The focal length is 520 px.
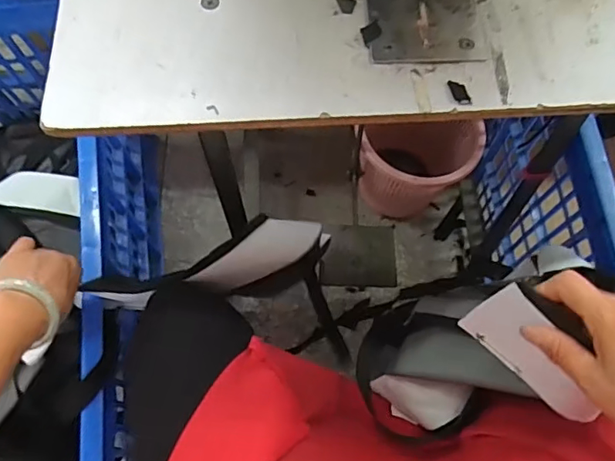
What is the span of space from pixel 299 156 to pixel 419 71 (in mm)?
704

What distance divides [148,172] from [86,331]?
1.738 ft

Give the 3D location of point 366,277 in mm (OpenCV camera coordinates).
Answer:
(95, 74, 833)

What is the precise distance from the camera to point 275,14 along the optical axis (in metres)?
0.43

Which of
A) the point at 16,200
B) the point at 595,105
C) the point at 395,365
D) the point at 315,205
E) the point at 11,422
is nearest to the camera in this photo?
the point at 595,105

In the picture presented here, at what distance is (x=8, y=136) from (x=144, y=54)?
27.89 inches

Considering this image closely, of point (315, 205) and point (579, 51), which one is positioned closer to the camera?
point (579, 51)

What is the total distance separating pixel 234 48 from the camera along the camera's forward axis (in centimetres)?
42.1

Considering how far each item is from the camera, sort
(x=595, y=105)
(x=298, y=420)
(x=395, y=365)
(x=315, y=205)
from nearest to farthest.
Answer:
1. (x=595, y=105)
2. (x=298, y=420)
3. (x=395, y=365)
4. (x=315, y=205)

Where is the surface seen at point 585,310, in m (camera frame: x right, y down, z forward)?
(0.184, 0.052, 0.338)

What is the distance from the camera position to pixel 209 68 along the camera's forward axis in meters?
0.41

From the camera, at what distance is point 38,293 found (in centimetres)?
48.7

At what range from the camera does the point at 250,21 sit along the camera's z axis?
431 mm

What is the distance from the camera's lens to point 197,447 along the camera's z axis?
17.45 inches

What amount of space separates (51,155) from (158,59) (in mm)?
618

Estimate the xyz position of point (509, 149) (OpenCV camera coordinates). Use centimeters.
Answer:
(34.6, -14.0, 87.0)

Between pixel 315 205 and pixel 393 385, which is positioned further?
pixel 315 205

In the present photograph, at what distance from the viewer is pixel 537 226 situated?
77.5cm

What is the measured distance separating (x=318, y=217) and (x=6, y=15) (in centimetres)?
65.1

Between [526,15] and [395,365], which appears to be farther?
[395,365]

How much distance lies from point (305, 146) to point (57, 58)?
707 mm

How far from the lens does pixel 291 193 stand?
44.31 inches

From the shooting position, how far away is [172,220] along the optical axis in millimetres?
1109
